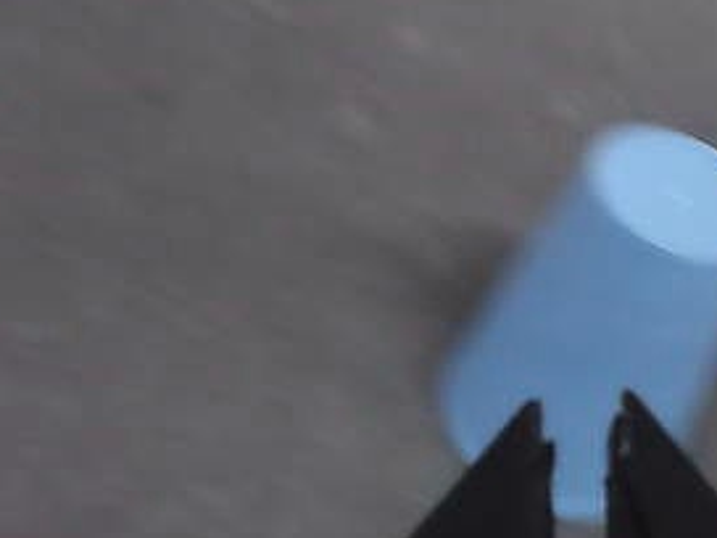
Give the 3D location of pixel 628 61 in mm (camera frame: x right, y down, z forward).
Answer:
(135, -104, 589)

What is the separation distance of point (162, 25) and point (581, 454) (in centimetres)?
26.8

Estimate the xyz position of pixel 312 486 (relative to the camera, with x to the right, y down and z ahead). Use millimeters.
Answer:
(-13, 65, 381)

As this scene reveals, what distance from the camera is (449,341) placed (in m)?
0.433

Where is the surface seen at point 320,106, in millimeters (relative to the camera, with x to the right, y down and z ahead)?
(-16, -68, 510)

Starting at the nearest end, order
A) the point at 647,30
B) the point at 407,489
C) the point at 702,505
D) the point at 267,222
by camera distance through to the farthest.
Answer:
the point at 702,505 → the point at 407,489 → the point at 267,222 → the point at 647,30

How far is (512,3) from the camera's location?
1.978 feet

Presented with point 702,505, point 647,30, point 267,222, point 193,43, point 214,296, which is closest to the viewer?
point 702,505

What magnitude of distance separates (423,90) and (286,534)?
231 millimetres

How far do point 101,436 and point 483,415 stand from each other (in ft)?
0.374

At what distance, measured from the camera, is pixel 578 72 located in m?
0.572

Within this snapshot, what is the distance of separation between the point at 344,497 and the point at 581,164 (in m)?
0.207

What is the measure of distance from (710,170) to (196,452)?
0.579ft

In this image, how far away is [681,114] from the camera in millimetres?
566

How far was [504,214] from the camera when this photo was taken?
0.486m

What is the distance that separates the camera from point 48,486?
1.201 feet

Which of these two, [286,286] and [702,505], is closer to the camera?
[702,505]

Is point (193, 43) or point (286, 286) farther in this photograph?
point (193, 43)

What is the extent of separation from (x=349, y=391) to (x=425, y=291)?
0.057 metres

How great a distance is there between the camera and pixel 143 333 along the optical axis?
0.409 m

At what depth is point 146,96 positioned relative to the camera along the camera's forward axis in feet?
1.608

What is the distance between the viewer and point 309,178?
47.7 centimetres
